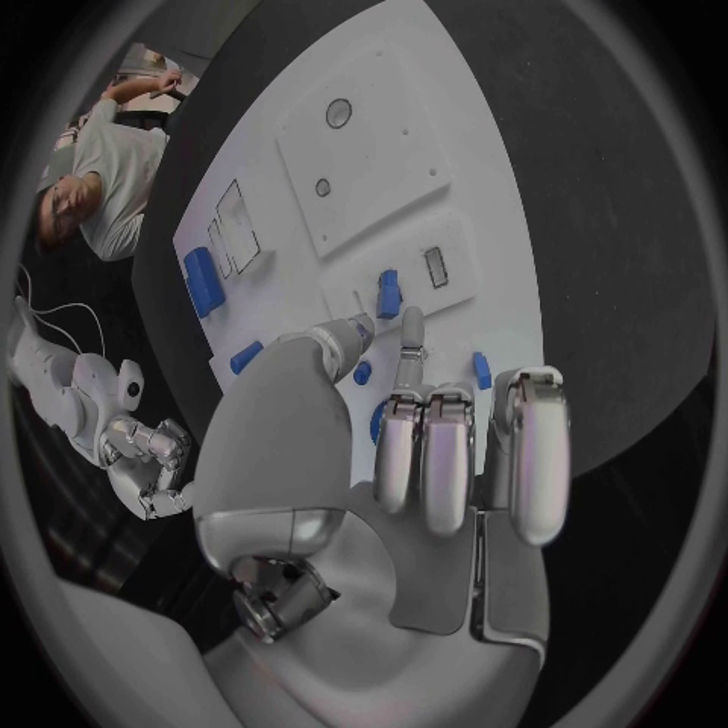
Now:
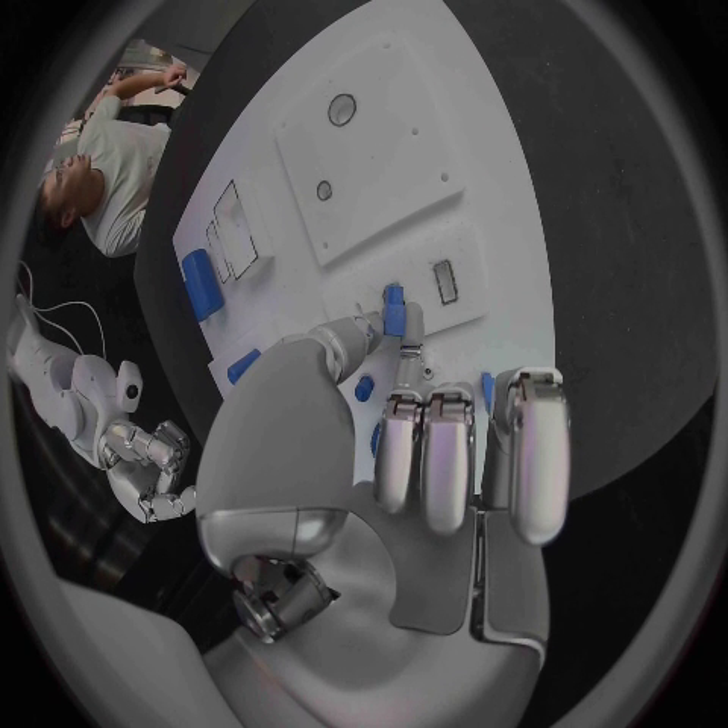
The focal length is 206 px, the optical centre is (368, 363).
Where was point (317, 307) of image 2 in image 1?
[317, 296]
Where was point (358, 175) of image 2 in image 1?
[354, 172]
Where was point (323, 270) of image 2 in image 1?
[322, 262]
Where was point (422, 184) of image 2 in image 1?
[412, 179]
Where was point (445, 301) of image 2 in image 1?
[436, 284]
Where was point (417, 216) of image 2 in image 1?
[409, 208]
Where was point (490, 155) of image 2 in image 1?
[475, 151]
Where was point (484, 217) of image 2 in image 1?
[470, 207]
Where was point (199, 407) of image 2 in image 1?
[198, 407]
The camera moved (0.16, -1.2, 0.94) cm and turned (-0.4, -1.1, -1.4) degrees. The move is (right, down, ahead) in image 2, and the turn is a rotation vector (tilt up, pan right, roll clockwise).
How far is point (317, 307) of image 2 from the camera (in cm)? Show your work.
Same point in image 1: (317, 296)
Lens distortion: too large to triangulate
Estimated depth ≈ 16.8 cm
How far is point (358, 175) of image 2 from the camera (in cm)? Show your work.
Same point in image 1: (354, 172)
Lens distortion: too large to triangulate
Estimated depth ≈ 11.7 cm
